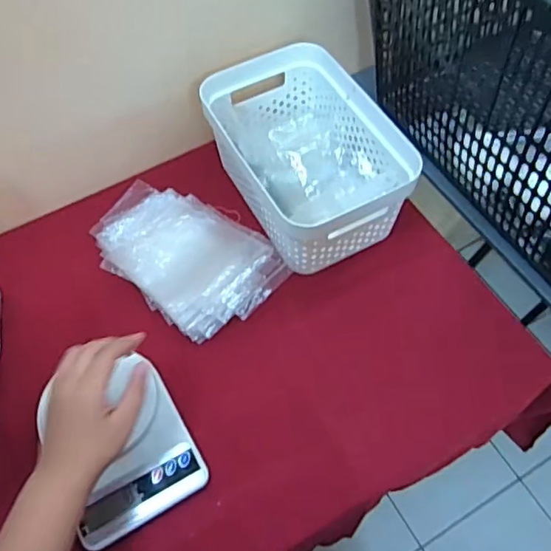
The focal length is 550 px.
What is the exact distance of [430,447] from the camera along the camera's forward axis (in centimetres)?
61.5

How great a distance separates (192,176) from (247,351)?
0.271 m

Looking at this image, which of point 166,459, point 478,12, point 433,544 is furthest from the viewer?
point 433,544

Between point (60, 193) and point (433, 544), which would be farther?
point (433, 544)

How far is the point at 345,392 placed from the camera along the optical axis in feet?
1.946

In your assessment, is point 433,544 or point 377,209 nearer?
point 377,209

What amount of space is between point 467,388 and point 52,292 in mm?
500

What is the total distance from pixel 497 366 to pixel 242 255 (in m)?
0.321

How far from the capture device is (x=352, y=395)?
0.598 m

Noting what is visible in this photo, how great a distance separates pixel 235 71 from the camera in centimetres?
67.3

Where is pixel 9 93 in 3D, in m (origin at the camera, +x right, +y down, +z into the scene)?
(-0.328, -0.225, 0.674)

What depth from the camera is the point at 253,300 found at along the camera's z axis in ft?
1.942

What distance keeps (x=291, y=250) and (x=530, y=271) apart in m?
0.280

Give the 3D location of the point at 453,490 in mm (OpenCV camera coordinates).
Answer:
(425, 512, 1303)

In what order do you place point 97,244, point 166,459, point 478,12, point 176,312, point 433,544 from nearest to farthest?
point 478,12
point 166,459
point 176,312
point 97,244
point 433,544

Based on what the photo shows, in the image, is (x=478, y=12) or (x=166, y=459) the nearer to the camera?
(x=478, y=12)

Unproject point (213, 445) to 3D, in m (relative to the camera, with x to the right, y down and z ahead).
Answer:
(-0.062, 0.170, 0.545)

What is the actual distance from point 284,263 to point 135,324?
18.6cm

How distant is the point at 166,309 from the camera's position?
61.2 centimetres

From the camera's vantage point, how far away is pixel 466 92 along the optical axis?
0.551 m

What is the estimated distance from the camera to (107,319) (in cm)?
63.0

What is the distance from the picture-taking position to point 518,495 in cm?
130.2

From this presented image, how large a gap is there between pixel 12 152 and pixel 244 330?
37.5 cm
